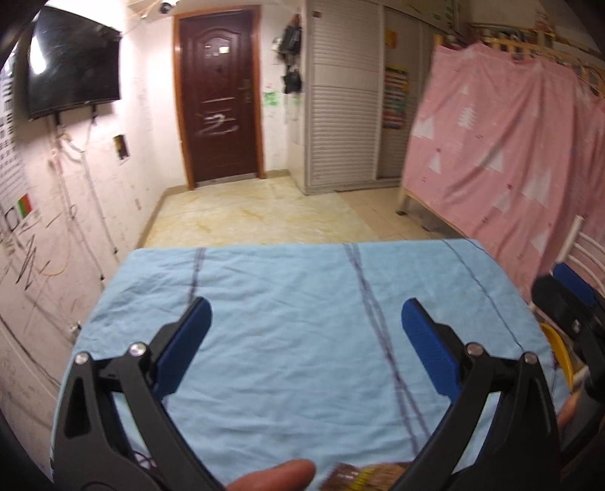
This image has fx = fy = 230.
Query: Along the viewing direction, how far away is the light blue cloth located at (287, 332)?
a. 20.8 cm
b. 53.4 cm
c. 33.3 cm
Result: a
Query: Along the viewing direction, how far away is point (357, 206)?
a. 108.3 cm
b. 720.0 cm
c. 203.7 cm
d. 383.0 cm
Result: c
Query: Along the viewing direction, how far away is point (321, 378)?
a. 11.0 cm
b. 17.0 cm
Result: b
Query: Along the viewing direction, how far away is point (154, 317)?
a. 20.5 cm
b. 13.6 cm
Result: a
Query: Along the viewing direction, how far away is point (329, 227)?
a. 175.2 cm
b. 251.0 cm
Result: a
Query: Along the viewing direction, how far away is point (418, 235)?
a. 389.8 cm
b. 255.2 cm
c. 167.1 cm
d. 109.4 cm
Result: c
